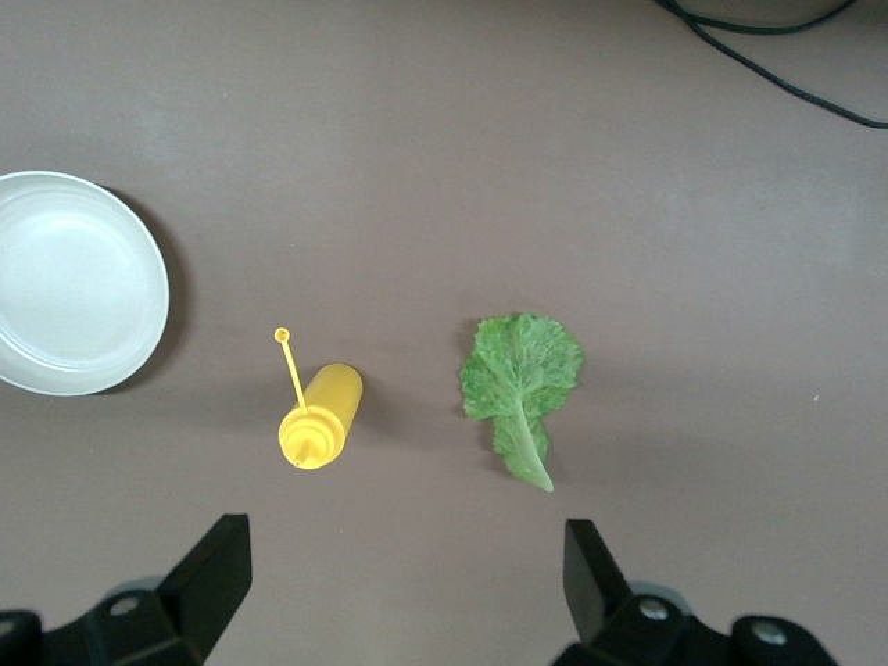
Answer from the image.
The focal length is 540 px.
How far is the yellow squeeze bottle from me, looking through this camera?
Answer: 37.3 centimetres
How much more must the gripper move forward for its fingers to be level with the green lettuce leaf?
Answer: 34.8 centimetres
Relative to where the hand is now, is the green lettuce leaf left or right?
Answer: right
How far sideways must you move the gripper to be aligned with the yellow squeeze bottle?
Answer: left 8.1 centimetres
